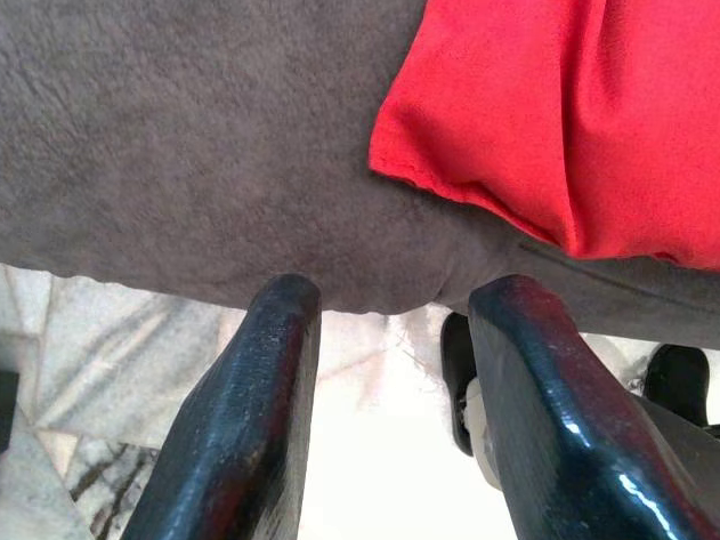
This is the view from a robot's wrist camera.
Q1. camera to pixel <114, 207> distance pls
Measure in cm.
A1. 13.3 cm

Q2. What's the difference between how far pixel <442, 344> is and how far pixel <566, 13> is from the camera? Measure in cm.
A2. 51.6 cm

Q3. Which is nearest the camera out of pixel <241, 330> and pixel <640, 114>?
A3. Pixel <241, 330>

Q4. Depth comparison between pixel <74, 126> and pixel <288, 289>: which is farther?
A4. Pixel <74, 126>

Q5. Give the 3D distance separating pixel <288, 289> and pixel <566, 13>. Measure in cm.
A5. 9.0 cm

